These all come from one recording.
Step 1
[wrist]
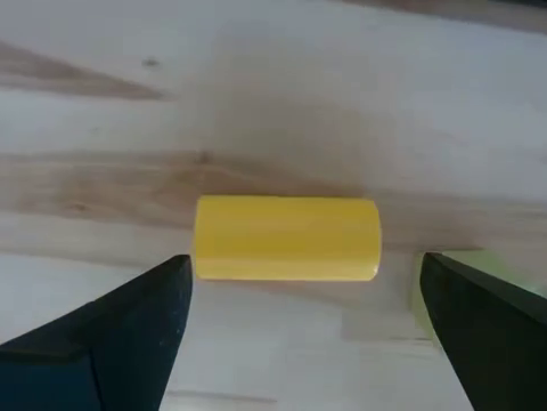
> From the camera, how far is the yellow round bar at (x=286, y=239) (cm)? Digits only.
12
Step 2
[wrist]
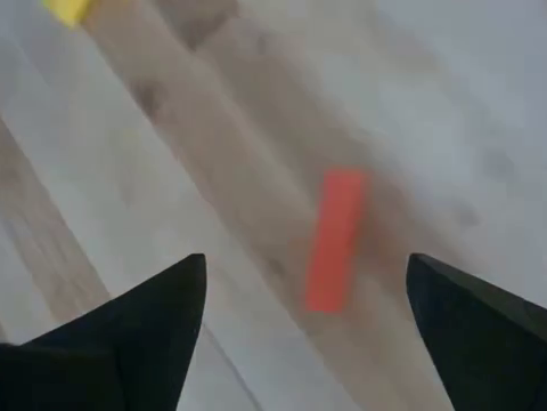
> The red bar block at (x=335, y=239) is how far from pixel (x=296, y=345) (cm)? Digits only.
7
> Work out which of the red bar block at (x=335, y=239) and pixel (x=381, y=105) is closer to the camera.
red bar block at (x=335, y=239)
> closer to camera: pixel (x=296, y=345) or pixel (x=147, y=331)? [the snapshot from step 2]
pixel (x=147, y=331)
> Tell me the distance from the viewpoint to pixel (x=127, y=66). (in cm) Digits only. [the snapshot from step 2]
23
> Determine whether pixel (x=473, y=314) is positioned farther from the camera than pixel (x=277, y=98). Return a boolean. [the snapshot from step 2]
False
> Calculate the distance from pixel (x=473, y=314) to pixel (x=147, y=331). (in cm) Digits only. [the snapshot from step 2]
7
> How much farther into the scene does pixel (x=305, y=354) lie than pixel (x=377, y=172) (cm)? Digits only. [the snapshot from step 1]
2
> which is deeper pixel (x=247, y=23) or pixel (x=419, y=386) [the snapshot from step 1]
pixel (x=419, y=386)
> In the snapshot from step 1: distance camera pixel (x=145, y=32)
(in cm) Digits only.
12
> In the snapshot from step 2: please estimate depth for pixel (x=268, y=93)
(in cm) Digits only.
20
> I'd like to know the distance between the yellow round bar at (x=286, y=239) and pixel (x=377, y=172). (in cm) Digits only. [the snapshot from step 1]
5
